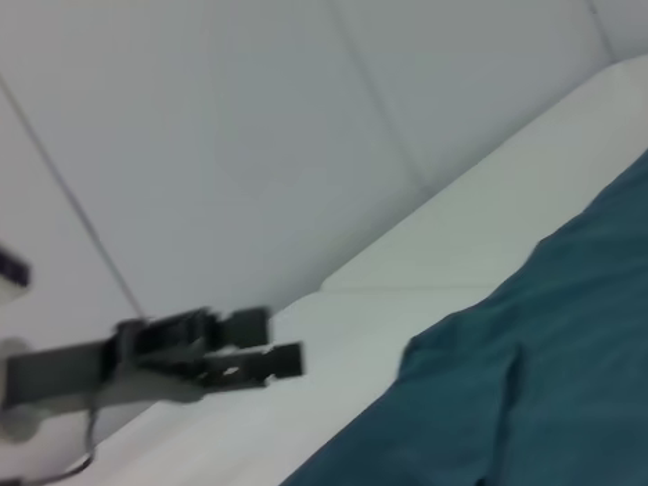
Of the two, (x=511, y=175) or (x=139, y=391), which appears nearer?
(x=139, y=391)

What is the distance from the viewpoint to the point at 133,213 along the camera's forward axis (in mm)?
901

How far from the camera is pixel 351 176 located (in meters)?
1.041

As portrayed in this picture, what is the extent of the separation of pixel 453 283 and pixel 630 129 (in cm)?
29.9

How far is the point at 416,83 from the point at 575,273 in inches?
20.45

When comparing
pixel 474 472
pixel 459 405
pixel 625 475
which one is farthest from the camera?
pixel 459 405

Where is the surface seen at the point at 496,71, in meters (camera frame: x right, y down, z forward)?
(0.237, -0.237, 1.147)

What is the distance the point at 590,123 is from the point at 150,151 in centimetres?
51.2

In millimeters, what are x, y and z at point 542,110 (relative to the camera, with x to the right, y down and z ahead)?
(310, -189, 1186)

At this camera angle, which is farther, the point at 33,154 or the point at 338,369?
the point at 33,154

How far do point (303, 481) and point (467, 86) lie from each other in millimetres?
722

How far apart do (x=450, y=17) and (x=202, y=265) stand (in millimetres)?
475

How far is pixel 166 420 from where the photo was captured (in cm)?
81.3

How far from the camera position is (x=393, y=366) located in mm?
653

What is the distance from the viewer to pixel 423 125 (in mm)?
1093

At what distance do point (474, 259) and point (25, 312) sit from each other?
0.444 meters

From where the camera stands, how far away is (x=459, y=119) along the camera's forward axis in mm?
1120

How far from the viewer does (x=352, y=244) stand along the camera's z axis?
1042mm

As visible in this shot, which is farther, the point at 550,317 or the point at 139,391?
the point at 550,317

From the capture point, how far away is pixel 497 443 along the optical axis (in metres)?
0.472

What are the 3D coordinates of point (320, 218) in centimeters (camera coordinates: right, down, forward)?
(-0.4, -3.0, 102.0)

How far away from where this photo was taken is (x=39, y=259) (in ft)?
2.790

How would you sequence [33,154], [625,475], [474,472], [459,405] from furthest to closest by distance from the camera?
1. [33,154]
2. [459,405]
3. [474,472]
4. [625,475]
